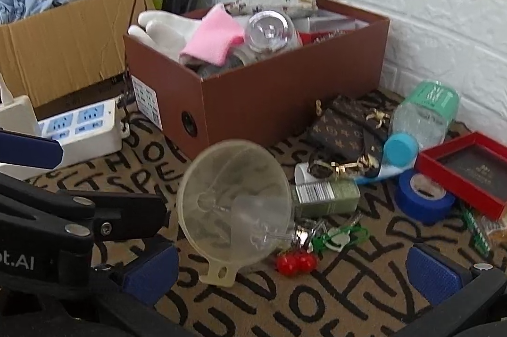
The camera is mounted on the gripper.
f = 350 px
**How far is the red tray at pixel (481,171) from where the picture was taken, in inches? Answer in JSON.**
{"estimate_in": 13.4}

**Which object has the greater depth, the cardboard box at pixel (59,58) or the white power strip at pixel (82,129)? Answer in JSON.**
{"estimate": "cardboard box"}

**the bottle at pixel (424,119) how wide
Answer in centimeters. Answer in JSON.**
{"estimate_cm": 6.0}

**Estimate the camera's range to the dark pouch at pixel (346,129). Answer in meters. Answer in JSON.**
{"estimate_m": 0.333}

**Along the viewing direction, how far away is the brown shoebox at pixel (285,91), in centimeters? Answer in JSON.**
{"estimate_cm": 34.6}

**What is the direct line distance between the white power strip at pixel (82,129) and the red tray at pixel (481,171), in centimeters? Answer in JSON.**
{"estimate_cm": 43.4}

